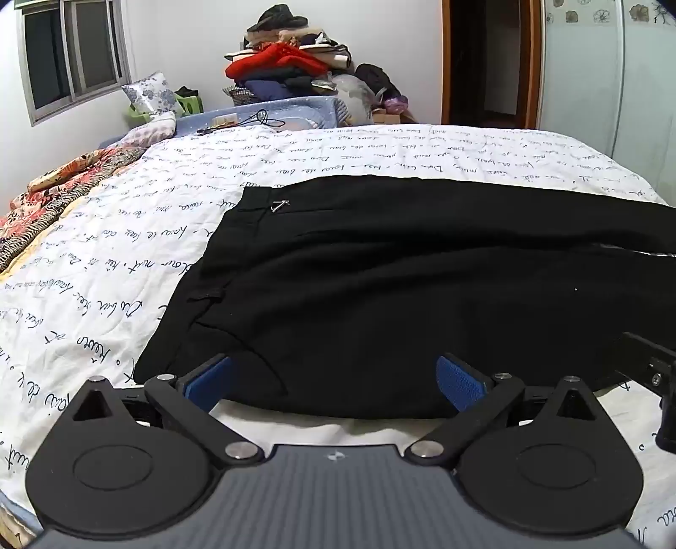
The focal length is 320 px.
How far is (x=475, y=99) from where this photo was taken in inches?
125.80

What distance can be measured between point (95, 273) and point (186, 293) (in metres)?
0.180

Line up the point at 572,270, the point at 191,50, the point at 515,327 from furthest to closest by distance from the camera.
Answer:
1. the point at 191,50
2. the point at 572,270
3. the point at 515,327

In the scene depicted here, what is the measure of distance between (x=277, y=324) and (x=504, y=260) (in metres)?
0.228

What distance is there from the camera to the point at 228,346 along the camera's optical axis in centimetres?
23.6

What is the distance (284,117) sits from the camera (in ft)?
3.717

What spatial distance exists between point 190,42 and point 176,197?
287.7cm

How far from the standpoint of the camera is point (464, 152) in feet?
1.854

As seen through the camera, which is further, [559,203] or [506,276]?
[559,203]

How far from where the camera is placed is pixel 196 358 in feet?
0.743

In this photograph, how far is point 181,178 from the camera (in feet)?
1.853

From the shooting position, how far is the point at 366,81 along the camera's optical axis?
2187 mm

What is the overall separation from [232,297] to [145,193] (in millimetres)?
434

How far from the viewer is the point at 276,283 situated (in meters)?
0.282

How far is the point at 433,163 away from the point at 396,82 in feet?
7.948

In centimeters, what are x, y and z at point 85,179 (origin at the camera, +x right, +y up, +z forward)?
(-93.8, 38.6, 86.2)

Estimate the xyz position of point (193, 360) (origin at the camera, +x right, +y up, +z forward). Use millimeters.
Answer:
(-111, -62, 225)

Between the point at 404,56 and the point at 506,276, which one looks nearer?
the point at 506,276

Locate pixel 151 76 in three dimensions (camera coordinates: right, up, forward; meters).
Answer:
(-1.592, 1.781, 1.951)

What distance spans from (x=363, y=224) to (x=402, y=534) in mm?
305

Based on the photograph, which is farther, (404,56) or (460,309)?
(404,56)

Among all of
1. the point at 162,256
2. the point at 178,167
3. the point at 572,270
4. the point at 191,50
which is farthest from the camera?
the point at 191,50

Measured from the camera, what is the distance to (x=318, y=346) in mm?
231
